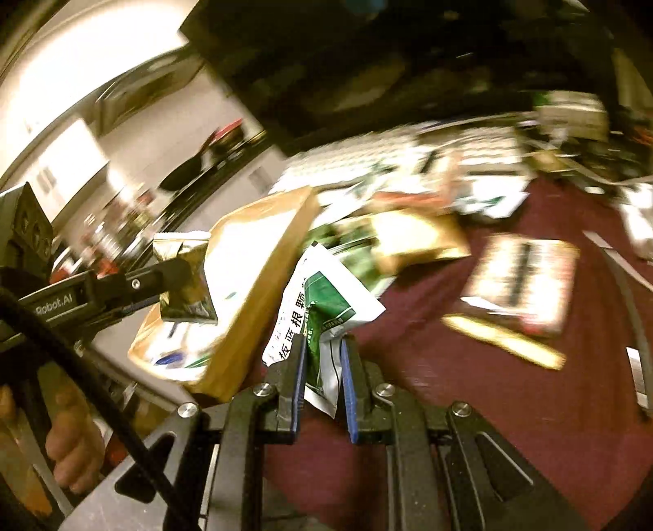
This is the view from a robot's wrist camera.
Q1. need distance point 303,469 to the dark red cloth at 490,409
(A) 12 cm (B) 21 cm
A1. A

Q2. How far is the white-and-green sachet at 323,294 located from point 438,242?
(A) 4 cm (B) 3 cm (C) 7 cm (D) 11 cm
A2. D

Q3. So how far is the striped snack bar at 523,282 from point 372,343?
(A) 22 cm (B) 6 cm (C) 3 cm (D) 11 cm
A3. D

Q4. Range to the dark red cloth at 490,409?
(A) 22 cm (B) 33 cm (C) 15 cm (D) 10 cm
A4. D

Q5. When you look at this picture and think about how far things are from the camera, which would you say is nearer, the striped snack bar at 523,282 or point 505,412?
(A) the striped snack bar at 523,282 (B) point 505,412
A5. B

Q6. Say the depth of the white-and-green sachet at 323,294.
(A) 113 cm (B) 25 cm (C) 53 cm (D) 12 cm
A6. D

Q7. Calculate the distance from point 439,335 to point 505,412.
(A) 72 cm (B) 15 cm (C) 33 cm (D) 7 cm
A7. D

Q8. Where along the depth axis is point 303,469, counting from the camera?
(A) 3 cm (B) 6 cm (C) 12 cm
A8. C

